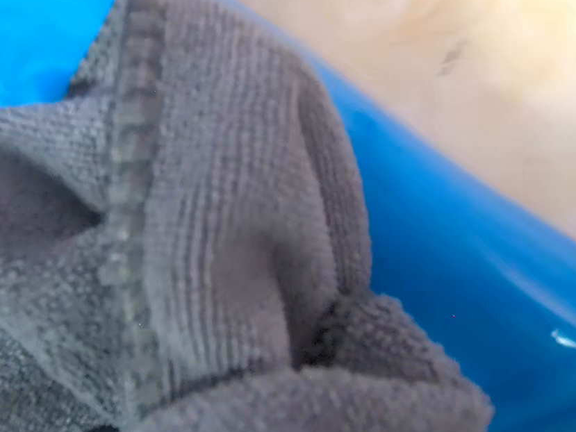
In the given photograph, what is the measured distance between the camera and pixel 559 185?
11.2 cm

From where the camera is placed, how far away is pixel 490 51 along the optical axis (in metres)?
0.11

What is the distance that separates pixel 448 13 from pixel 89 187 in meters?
0.09

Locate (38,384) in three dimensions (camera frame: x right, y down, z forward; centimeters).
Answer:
(-4.0, 2.5, 7.1)

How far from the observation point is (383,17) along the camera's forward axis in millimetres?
117

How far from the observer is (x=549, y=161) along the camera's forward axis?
0.369ft

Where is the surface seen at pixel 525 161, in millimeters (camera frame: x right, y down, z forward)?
(56, -12, 113)

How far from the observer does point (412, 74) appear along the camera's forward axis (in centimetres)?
11.7

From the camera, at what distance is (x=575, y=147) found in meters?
0.11

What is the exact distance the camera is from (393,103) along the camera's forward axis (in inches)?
4.66

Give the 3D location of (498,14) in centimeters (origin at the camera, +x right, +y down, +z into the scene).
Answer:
(4.9, -4.4, 11.2)

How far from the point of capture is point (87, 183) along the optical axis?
0.07 m

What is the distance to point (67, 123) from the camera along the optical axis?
0.243 ft
